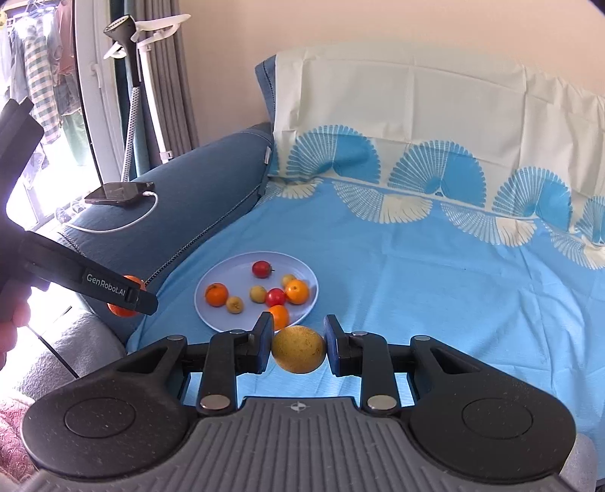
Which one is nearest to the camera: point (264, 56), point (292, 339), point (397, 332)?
point (292, 339)

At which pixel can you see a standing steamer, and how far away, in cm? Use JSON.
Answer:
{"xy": [132, 76], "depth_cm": 63.4}

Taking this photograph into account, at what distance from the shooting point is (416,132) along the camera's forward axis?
2.026 ft

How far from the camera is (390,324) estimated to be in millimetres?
382

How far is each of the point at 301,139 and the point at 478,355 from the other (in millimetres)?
639

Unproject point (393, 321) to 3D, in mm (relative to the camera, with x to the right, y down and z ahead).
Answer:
(135, 97, 387)

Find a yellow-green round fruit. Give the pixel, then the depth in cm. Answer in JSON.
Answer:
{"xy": [299, 350], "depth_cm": 11.6}

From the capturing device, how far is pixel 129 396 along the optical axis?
0.052m

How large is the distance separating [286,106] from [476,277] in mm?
626

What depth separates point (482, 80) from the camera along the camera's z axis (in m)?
0.493

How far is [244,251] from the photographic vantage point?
548mm

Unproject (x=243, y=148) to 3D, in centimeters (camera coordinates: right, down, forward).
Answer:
(-14.7, -27.3, 69.2)

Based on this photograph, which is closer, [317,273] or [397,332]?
[397,332]

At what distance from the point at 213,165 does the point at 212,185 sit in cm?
5.9

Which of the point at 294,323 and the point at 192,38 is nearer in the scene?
the point at 294,323

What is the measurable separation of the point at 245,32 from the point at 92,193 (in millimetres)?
751

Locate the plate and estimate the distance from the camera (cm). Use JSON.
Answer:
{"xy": [303, 274], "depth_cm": 46.2}

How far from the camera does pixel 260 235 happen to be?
586mm

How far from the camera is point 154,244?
0.436 metres

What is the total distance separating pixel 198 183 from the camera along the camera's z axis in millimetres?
541
